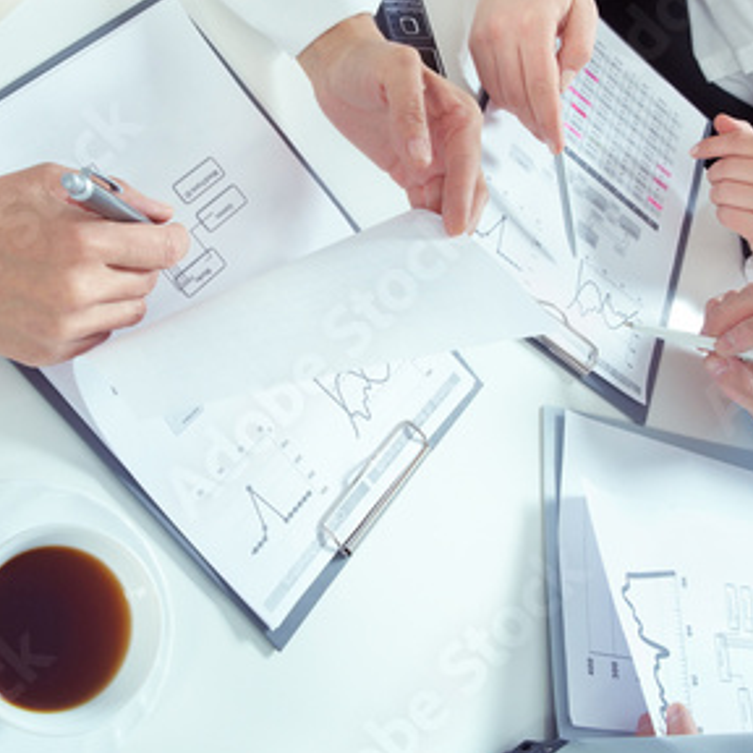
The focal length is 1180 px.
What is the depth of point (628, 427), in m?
0.748
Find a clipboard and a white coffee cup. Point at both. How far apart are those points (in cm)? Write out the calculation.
Clipboard: pixel (197, 278), depth ≈ 61.7 cm
White coffee cup: pixel (30, 660), depth ≈ 53.7 cm
Difference across the image ≈ 19.1 cm
Depth difference = 61.7 - 53.7 = 8.0 cm
Straight-line distance = √(difference across the image² + depth difference²) = √(19.1² + 8.0²) = 20.7 cm
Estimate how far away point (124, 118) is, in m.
0.616
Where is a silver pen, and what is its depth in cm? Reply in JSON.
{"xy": [709, 346], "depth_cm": 71.0}
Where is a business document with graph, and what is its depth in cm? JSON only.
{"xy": [241, 228], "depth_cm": 63.3}
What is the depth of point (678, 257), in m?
0.834
